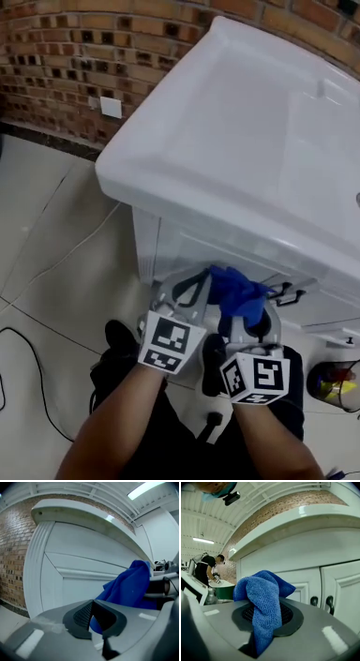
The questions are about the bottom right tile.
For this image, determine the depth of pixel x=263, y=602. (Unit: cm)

~6.4 centimetres.

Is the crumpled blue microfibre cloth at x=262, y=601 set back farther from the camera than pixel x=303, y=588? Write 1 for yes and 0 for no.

0

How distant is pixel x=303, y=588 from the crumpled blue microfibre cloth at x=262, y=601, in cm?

~9.8 centimetres.

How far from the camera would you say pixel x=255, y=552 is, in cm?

~18.8 centimetres.

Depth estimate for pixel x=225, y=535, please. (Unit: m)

~1.806 metres.

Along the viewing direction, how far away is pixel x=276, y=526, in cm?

~9.7 centimetres.

